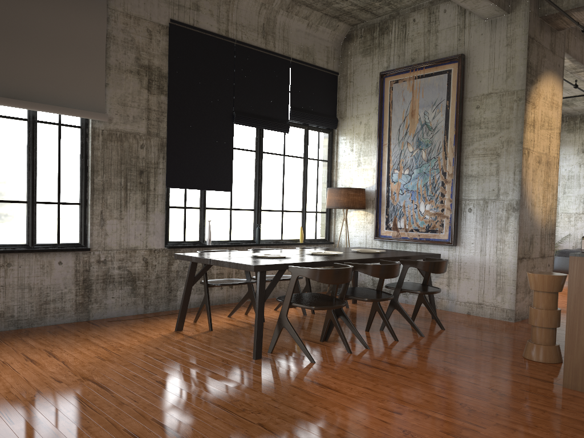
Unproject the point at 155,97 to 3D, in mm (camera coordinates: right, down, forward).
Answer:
(-2008, -2038, 7462)

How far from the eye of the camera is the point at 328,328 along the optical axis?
243 inches

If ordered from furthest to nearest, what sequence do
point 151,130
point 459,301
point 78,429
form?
point 459,301
point 151,130
point 78,429

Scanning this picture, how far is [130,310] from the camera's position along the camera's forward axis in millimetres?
7357

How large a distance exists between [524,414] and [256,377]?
90.8 inches

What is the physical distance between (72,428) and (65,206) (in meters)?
3.94

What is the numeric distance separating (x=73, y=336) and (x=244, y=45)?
5357mm

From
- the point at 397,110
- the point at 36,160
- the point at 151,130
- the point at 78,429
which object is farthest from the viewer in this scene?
the point at 397,110

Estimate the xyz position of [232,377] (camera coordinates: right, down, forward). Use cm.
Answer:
(-56, 133, 474)

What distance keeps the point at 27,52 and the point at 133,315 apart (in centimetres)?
374

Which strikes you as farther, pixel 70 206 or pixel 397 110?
pixel 397 110

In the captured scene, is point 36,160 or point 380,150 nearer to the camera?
point 36,160

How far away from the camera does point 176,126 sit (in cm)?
774

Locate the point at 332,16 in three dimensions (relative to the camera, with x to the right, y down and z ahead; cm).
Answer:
(76, -410, 945)

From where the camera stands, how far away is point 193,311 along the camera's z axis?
783 centimetres

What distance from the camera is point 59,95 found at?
6.49 meters

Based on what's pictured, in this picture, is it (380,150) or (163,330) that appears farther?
(380,150)

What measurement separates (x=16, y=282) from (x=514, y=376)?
19.2ft

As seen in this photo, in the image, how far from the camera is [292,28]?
30.3 feet

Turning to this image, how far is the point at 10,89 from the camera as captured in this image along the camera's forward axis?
6.11 m

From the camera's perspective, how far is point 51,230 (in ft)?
21.8

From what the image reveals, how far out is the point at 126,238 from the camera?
23.8 ft

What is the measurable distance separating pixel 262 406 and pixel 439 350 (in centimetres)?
271
